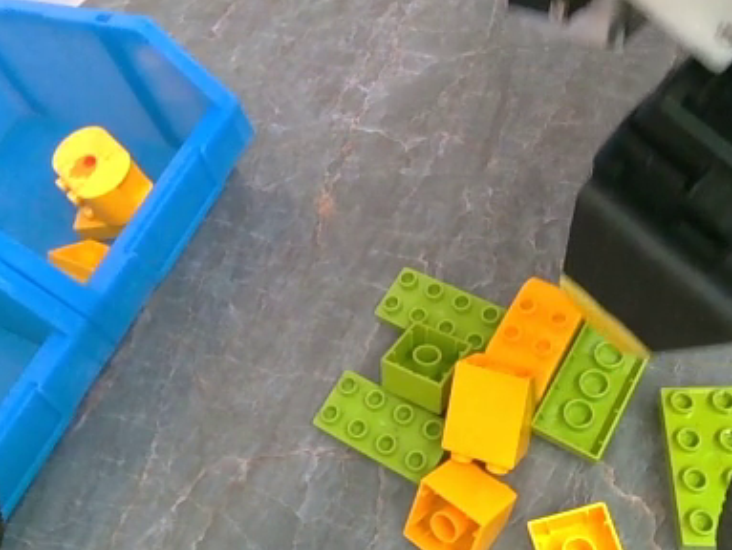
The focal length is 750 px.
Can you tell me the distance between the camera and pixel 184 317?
0.430 m

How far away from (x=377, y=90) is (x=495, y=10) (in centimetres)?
10.1

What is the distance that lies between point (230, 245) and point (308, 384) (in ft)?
0.355

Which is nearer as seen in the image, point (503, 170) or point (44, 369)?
point (44, 369)

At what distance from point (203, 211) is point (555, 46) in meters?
0.243

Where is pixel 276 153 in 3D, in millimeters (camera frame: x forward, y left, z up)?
(480, 58, 78)

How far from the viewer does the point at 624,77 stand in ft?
1.460

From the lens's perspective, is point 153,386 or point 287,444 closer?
point 287,444

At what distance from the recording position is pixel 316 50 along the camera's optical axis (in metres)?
0.523

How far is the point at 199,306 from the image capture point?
0.432 meters

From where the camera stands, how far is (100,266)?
391 mm

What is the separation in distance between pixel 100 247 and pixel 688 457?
0.325 m

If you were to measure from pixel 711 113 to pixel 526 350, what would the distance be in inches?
7.17

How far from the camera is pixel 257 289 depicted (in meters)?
0.429

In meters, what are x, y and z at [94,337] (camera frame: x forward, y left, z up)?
(0.386, 0.139, -0.032)

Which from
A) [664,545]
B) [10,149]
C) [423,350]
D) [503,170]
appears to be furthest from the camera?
[10,149]

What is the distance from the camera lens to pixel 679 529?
0.302 meters

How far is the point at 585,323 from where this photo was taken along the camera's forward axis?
0.360 m

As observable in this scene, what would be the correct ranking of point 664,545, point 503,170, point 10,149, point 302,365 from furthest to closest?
point 10,149, point 503,170, point 302,365, point 664,545

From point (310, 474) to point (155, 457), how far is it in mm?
85

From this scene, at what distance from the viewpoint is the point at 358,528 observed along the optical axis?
0.348 metres

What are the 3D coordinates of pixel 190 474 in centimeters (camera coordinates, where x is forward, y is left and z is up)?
(38.0, 8.8, -9.9)

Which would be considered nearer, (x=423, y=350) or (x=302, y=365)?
(x=423, y=350)
